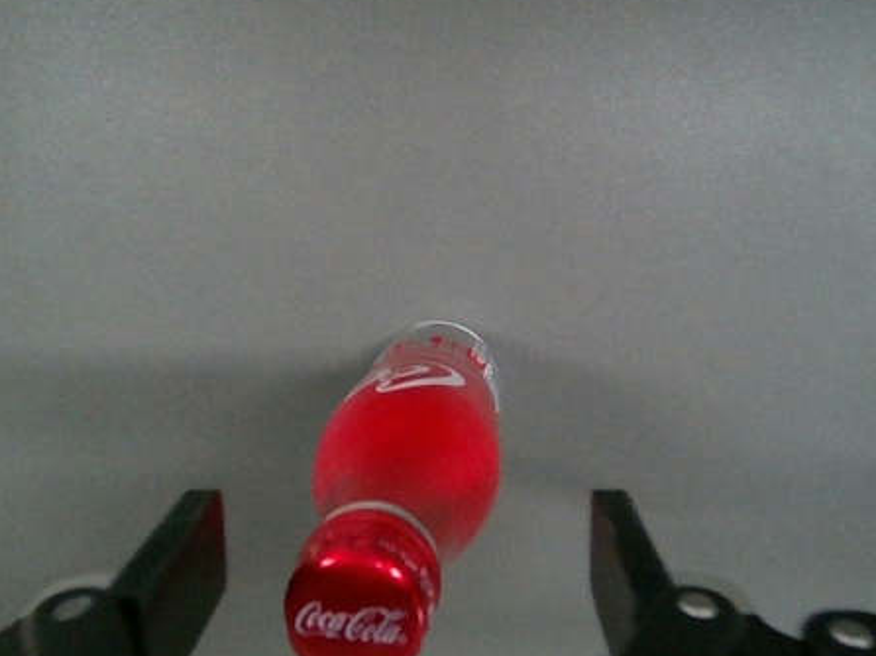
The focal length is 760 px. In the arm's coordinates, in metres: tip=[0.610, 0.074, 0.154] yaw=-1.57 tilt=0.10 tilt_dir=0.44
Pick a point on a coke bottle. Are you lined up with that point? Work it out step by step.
Coke bottle: at (397, 509)
Spot straight below the gripper: (397, 514)
Gap right in the image ≈ 0.001 m
Gap up in the image ≈ 0.004 m
Image right, in the arm's axes = (cos(yaw), sin(yaw)) = (cos(-1.57), sin(-1.57)) = (0.001, -1.000)
Image up, in the arm's axes = (-sin(yaw), cos(yaw)) = (1.000, 0.001)
Move = gap right · image right + gap up · image up = 0.001 · (0.001, -1.000) + 0.004 · (1.000, 0.001) = (0.004, -0.001) m
New position = tip + move = (0.610, 0.074) + (0.004, -0.001) = (0.614, 0.073) m
Distance to move = √(0.004² + (-0.001)²) = 0.004 m
Lined up (within 0.02 m)? 0.004 < 0.02, so yes
